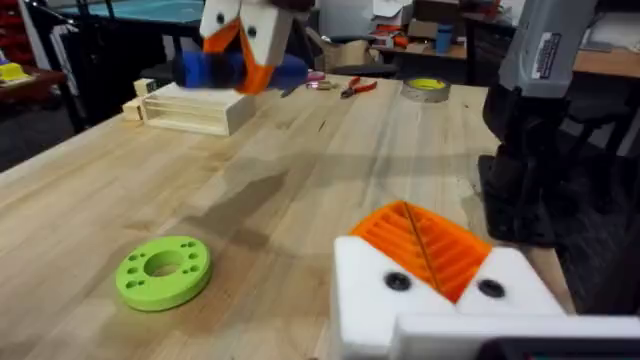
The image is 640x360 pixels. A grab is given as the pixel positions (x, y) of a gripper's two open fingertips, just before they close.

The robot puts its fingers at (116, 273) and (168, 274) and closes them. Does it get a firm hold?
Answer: Yes

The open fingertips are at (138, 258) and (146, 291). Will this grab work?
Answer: No

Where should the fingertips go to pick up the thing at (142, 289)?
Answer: [[149, 327], [165, 273]]

